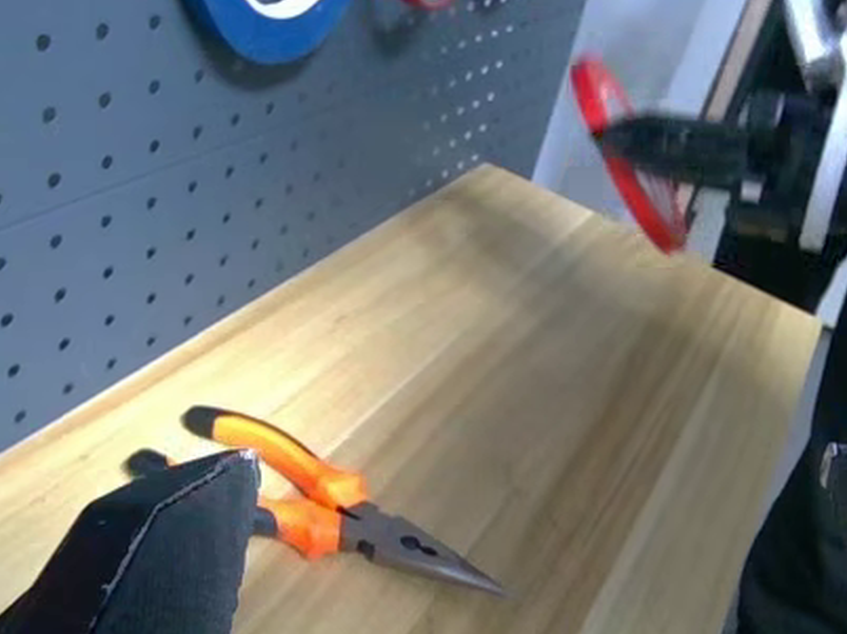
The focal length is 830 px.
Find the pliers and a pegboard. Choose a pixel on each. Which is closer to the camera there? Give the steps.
Pliers: at (333, 519), depth ≈ 34.4 cm
Pegboard: at (49, 182), depth ≈ 30.3 cm
Comparison: 30.3 < 34.4
Closer to the camera: pegboard
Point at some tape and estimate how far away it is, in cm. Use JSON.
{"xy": [279, 32], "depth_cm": 34.8}
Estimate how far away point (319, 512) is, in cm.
34.3
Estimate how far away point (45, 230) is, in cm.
30.9
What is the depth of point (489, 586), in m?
0.345
